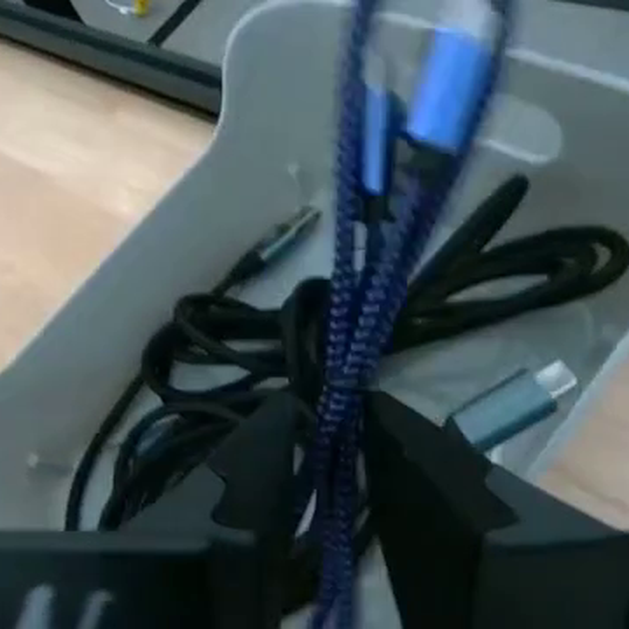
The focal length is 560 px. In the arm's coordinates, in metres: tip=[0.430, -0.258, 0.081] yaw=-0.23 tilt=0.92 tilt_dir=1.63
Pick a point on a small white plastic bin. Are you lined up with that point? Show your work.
Small white plastic bin: at (622, 156)
Where the gripper would land if it went straight down: (324, 412)
Offset right in the image ≈ 0.071 m
Offset up in the image ≈ 0.061 m
Image right, in the arm's axes = (cos(yaw), sin(yaw)) = (cos(-0.23), sin(-0.23)) = (0.974, -0.228)
Image up, in the arm's axes = (-sin(yaw), cos(yaw)) = (0.228, 0.974)
Move = offset right × image right + offset up × image up = 0.071 × (0.974, -0.228) + 0.061 × (0.228, 0.974) = (0.083, 0.043) m
Goal = tip + move = (0.430, -0.258) + (0.083, 0.043) = (0.513, -0.215) m
Distance to move = √(0.083² + 0.043²) = 0.093 m
Lined up (within 0.02 m)? 0.093 ≥ 0.02, so no
